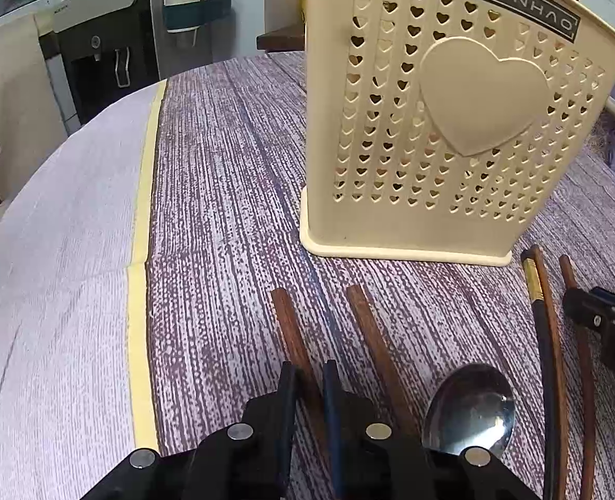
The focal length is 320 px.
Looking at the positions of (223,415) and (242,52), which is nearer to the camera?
(223,415)

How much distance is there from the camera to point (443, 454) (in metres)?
0.07

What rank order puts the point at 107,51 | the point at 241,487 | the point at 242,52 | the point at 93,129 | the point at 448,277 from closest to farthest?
the point at 241,487
the point at 448,277
the point at 93,129
the point at 107,51
the point at 242,52

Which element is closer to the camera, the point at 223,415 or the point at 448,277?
the point at 223,415

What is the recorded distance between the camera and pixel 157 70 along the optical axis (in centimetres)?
59.6

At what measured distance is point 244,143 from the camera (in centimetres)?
24.8

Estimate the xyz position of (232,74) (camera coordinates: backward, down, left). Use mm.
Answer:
(-388, -245, 102)

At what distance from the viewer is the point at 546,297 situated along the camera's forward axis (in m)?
0.15

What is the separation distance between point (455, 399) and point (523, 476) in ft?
0.20

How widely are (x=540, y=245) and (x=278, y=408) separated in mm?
211

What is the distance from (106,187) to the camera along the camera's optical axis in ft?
0.70

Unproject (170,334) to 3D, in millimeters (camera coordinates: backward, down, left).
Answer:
(-135, 38, 64)

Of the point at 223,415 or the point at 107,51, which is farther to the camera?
the point at 107,51

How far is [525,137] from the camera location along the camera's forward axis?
0.356 feet

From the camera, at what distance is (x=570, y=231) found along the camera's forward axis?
204mm

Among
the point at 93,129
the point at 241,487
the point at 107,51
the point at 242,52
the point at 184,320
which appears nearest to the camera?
the point at 241,487

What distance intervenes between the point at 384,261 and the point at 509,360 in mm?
85

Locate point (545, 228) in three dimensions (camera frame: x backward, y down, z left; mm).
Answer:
(-202, -23, -187)

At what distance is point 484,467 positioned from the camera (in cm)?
5.5

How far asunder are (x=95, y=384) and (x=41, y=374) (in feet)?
0.13

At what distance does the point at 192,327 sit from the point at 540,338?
0.593ft

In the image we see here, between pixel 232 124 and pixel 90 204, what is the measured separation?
0.474ft

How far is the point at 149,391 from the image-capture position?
116mm
